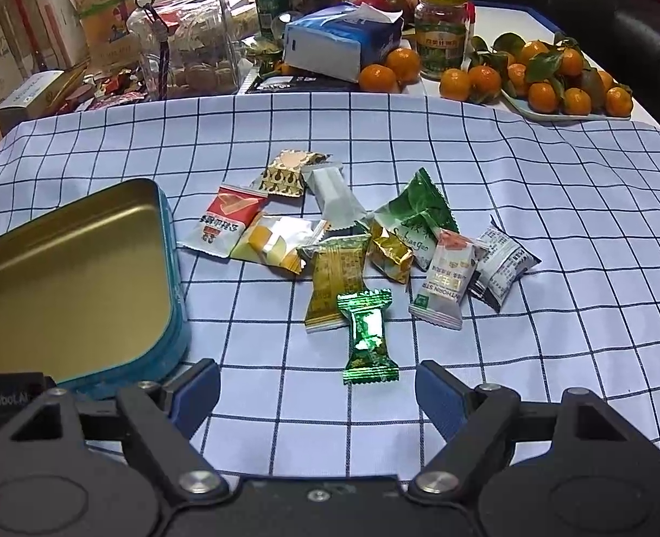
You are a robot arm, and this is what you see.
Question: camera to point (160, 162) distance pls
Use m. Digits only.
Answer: 0.396

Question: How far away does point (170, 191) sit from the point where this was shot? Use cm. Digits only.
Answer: 37.6

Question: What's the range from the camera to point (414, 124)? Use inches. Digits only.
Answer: 15.7

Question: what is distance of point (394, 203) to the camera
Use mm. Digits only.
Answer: 290

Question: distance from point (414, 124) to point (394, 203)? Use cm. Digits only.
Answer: 15.5

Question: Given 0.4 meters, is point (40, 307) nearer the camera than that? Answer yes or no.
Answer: Yes.

